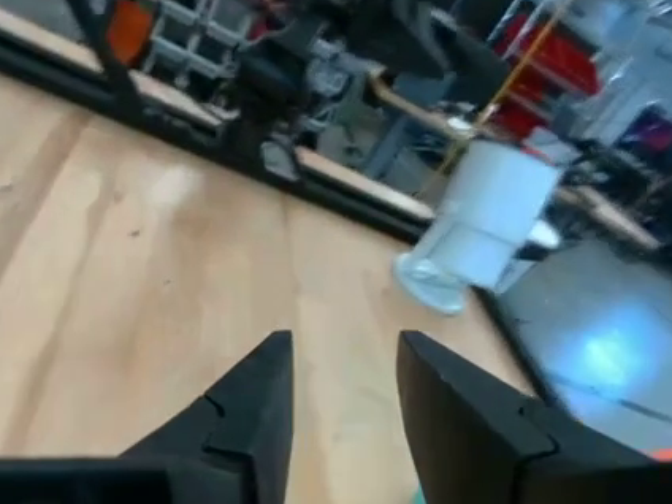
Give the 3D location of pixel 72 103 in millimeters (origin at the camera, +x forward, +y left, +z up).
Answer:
(537, 288, 162)

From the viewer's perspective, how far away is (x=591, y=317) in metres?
3.840

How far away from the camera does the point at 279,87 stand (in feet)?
1.909

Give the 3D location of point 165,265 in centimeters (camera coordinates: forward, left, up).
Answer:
(41.7, 14.3, -1.1)

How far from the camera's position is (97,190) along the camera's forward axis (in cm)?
44.5

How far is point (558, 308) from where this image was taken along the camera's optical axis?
3635mm

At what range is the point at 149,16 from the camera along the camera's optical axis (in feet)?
7.170

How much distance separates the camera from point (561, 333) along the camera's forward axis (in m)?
3.310

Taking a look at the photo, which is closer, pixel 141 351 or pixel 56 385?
pixel 56 385

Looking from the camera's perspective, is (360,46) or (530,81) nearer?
(360,46)

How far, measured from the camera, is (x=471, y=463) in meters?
0.071

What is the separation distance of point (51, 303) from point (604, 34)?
18.944 ft

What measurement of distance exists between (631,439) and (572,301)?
4.499 feet

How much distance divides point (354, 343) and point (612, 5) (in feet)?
18.432

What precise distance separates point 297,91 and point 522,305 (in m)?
3.020

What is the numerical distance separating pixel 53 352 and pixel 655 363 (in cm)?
432.9

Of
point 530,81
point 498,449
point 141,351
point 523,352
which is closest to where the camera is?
point 498,449

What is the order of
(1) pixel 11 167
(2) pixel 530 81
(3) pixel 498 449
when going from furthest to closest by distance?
(2) pixel 530 81 > (1) pixel 11 167 > (3) pixel 498 449

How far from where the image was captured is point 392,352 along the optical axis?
50.3 centimetres

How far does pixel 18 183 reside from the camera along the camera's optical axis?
0.395 meters

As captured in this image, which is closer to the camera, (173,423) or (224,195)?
(173,423)

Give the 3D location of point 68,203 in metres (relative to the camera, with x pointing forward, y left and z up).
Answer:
(0.410, 0.224, 0.040)
